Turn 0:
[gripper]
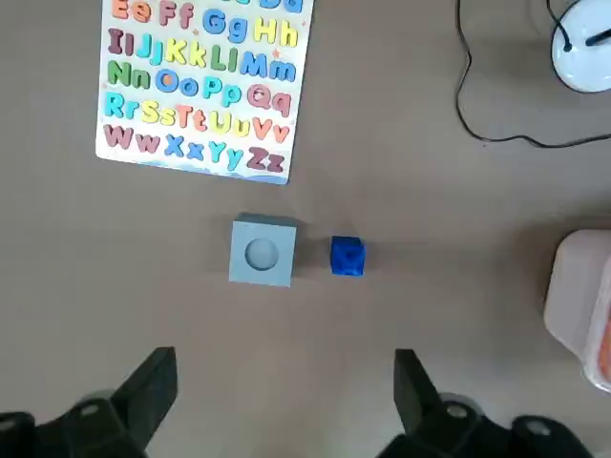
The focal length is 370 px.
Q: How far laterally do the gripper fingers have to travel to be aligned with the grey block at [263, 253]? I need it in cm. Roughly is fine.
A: It comes to 6 cm left.
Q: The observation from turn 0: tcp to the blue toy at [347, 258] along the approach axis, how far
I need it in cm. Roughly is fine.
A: Close to 38 cm.
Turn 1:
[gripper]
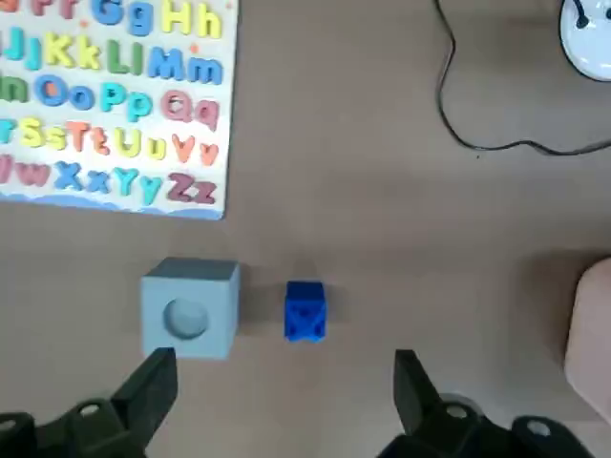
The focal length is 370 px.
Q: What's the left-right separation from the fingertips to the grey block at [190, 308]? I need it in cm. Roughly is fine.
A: From here, 12 cm left.
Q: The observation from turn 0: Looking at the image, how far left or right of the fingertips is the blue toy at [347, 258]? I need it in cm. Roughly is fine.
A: Probably 6 cm right.
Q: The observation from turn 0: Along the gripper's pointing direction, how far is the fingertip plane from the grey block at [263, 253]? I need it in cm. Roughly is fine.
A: The grey block at [263, 253]: 38 cm.
